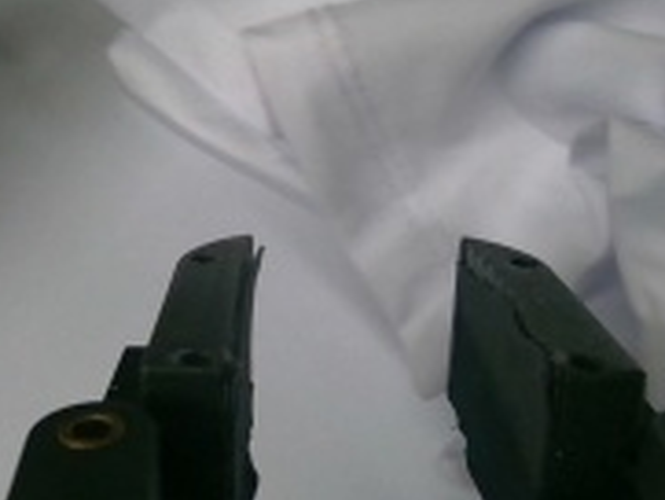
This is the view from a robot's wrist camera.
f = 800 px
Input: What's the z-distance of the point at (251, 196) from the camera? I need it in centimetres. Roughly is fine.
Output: 18cm
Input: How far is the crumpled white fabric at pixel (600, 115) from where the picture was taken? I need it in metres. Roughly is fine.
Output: 0.11m
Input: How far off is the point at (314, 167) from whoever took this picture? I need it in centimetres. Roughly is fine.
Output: 13cm
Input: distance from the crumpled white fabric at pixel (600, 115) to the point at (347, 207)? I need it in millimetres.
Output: 41mm
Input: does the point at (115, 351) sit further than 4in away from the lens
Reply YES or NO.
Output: YES
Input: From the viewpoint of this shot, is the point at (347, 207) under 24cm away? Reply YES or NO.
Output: YES
